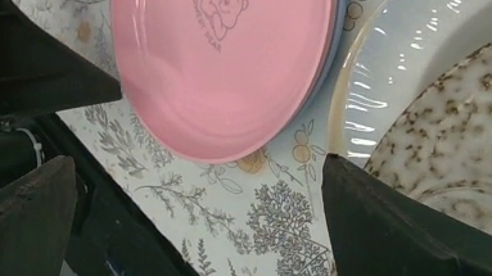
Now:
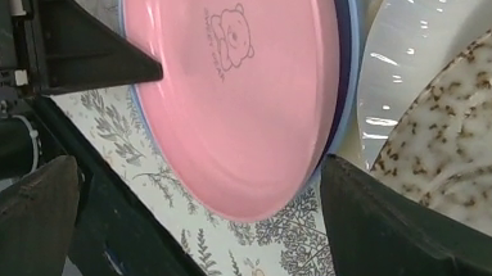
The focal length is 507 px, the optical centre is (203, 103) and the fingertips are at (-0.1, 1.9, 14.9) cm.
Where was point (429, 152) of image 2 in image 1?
[406, 169]
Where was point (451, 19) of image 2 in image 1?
[423, 54]
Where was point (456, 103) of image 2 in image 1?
[429, 127]
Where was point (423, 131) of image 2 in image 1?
[400, 151]
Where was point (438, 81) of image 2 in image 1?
[413, 107]
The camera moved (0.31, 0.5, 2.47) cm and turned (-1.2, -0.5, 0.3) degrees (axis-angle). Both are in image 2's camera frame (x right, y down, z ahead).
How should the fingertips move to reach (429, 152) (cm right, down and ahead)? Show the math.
Same point in image 1: (406, 169)
Lens distortion: small
Corrected for the turn = (406, 169) rotated by (1.2, 0.5, -0.3) degrees = (411, 157)
Parallax in x = 411 - 429 = -18 px
Pixels from centre = 411 - 203 = 208 px
Depth = (focal length · move right - pixels from centre · move ahead) / parallax = (507 · 0.31 - 208 · 2.47) / (-18) = (157.17 - 513.76) / (-18) = -356.59 / (-18) = 19.8 cm
Right of the camera = (x - centre x) · depth / focal length = (429 - 203) · 19.8 / 507 = 8.8 cm
Down from the camera = (y - centre y) · depth / focal length = (152 - 103) · 19.8 / 507 = 1.9 cm
Offset = (right, down, depth) - fingertips = (8.8, 1.9, 19.8) - (-0.1, 1.9, 14.9) = (8.9, 0.0, 4.9) cm
If I closed now, would that point be between the fingertips? no
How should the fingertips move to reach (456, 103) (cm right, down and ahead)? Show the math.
Same point in image 1: (429, 127)
Lens distortion: small
Corrected for the turn = (429, 127) rotated by (1.2, 0.5, -0.3) degrees = (434, 115)
Parallax in x = 434 - 456 = -22 px
Pixels from centre = 434 - 203 = 231 px
Depth = (focal length · move right - pixels from centre · move ahead) / parallax = (507 · 0.31 - 231 · 2.47) / (-22) = (157.17 - 570.57) / (-22) = -413.4 / (-22) = 18.8 cm
Right of the camera = (x - centre x) · depth / focal length = (456 - 203) · 18.8 / 507 = 9.4 cm
Down from the camera = (y - centre y) · depth / focal length = (103 - 103) · 18.8 / 507 = 0.0 cm
Offset = (right, down, depth) - fingertips = (9.4, 0.0, 18.8) - (-0.1, 1.9, 14.9) = (9.5, -1.9, 3.9) cm
If I closed now, would that point be between the fingertips? no
